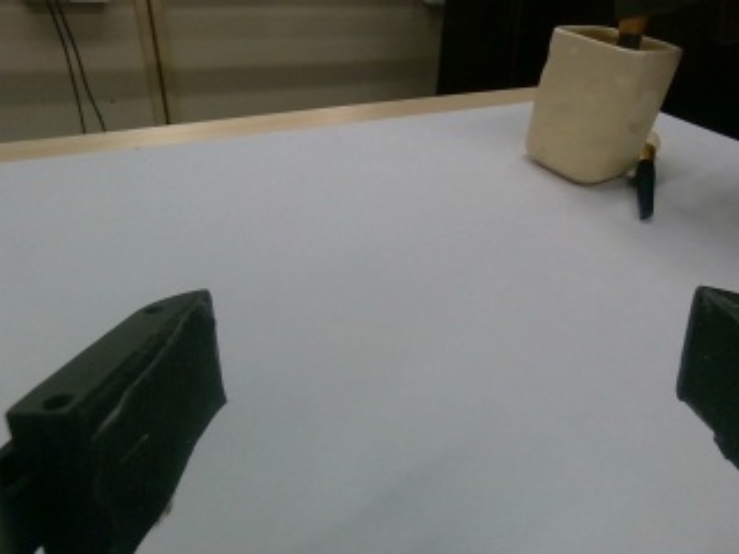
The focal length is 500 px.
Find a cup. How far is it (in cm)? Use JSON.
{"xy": [601, 105], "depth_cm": 37.9}
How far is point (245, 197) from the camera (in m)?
0.341
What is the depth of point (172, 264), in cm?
27.3
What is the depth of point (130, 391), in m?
0.064
